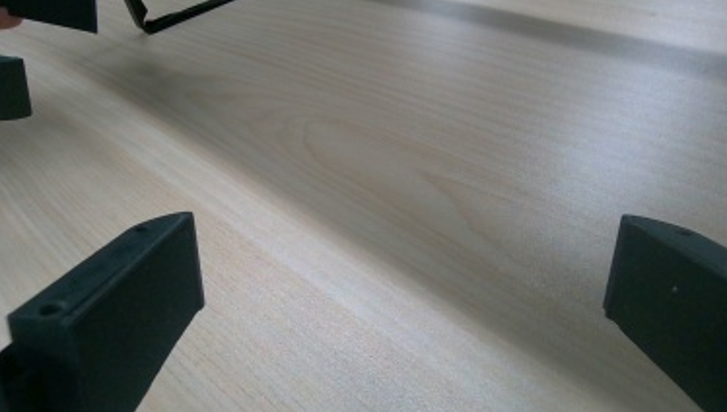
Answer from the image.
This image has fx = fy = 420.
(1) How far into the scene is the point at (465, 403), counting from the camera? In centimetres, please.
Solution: 13.0 cm.
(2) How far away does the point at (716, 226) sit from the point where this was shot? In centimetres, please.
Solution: 16.7 cm.
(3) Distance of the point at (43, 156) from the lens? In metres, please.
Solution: 0.238 m.
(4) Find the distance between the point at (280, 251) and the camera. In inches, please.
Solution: 7.0 in.
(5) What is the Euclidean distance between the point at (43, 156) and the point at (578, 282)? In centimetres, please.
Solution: 27.9 cm.
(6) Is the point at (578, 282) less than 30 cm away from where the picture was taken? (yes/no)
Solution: Yes.
